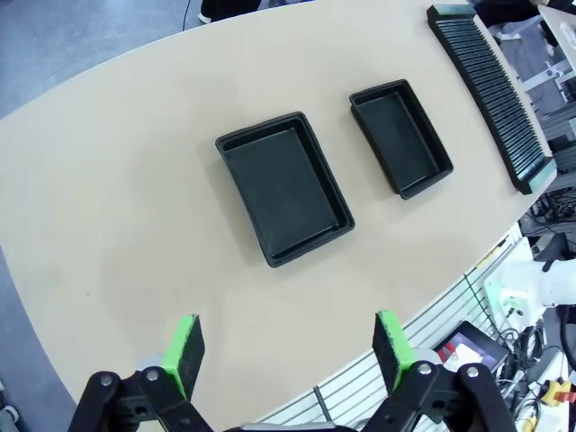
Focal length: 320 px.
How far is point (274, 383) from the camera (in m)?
0.430
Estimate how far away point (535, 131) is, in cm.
66.7
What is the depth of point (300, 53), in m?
0.504
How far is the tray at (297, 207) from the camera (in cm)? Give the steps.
Physical size ≈ 19.0 cm
Edges: (259, 124), (313, 249)
Size in pixels = √((313 - 259)² + (249 - 124)²) = 136 px
Depth = focal length × physical size / size in pixels = 320 × 19.0 / 136 = 44.7 cm
